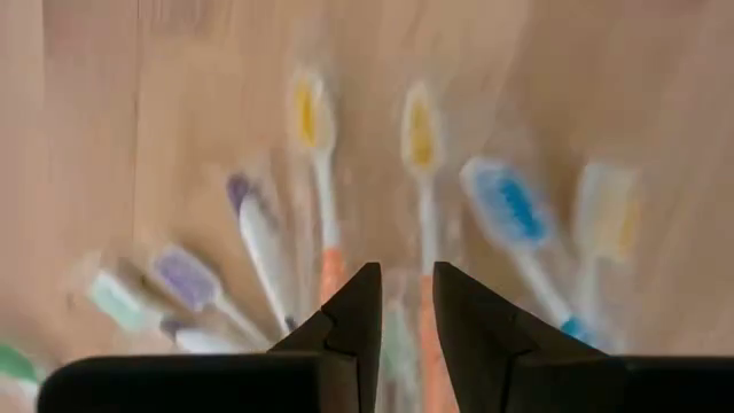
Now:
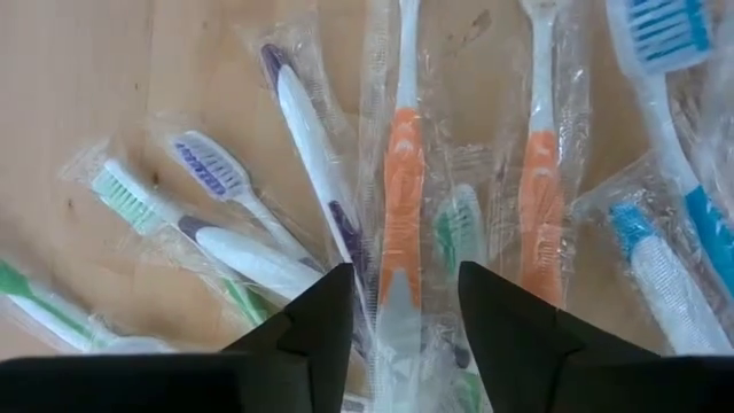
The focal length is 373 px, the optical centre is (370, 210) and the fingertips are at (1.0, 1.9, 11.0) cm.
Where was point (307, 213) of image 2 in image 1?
[266, 322]
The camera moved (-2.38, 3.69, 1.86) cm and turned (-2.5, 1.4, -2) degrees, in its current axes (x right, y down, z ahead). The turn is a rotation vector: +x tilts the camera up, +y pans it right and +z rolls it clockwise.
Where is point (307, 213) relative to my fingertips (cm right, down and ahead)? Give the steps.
Match in image 1: (266, 322)
Lens distortion: small
With the camera's turn undone = (266, 322) rotated by (2.5, -1.4, 2) degrees = (254, 301)
Shift in y = 301 - 213 = 88 px
Pixels from centre = 301 - 210 = 91 px
Depth = (focal length * move down - pixels from centre * move ahead) / shift = (373 * 3.69 - 91 * 1.86) / 88 = (1376.37 - 169.26) / 88 = 1207.11 / 88 = 13.7 cm
Right of the camera = (x - centre x) * depth / focal length = (307 - 370) * 13.7 / 373 = -2.3 cm
Down from the camera = (y - centre y) * depth / focal length = (213 - 210) * 13.7 / 373 = 0.1 cm
Offset = (right, down, depth) - fingertips = (-2.3, 0.1, 13.7) - (1.0, 1.9, 11.0) = (-3.3, -1.8, 2.7) cm
Would closing now pinch that exact spot? no
